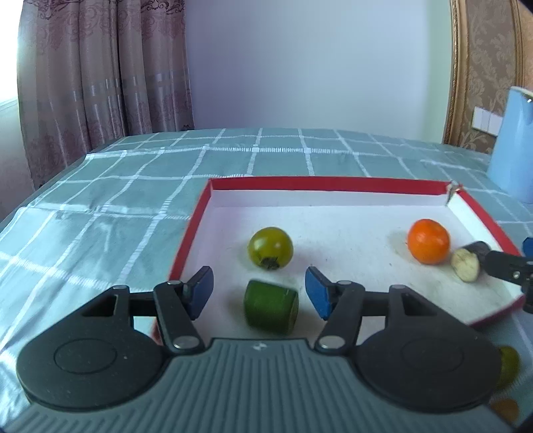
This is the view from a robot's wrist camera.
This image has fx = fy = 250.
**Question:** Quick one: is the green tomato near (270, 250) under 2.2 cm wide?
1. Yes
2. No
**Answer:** 2.

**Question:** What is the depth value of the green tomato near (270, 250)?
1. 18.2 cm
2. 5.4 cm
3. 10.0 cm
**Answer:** 1.

